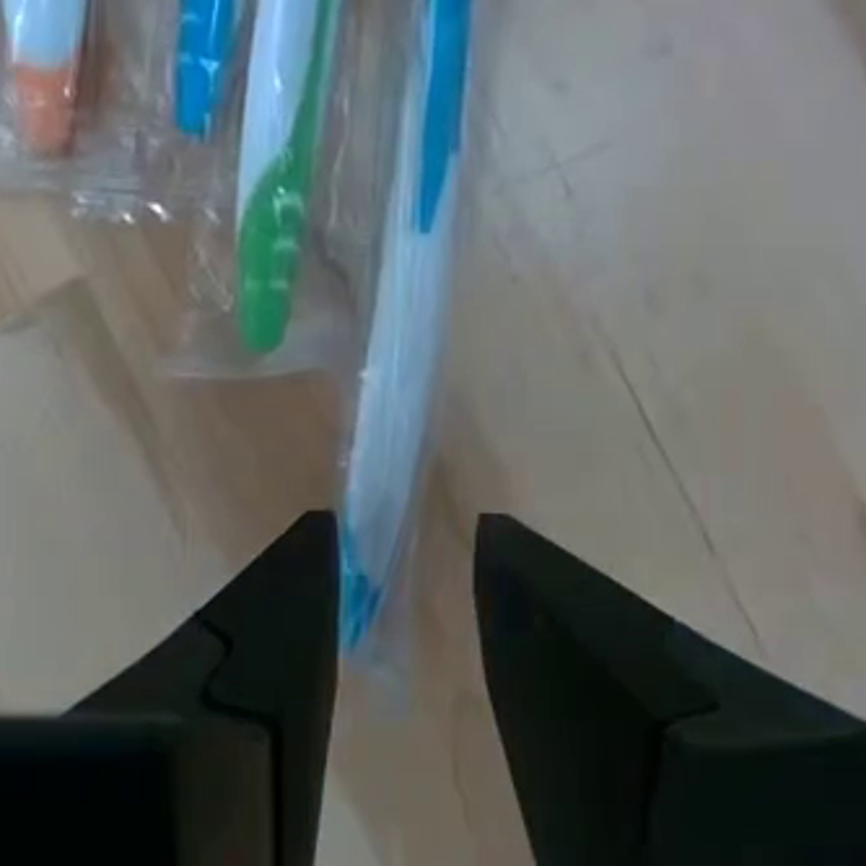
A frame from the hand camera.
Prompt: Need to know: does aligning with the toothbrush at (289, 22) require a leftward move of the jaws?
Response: yes

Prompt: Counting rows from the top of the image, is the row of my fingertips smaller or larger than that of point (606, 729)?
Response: smaller

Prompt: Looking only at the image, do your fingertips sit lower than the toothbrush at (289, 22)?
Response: yes

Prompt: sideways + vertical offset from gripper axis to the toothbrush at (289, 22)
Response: left by 1.6 cm, then up by 6.4 cm

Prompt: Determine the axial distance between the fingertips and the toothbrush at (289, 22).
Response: 2.7 cm

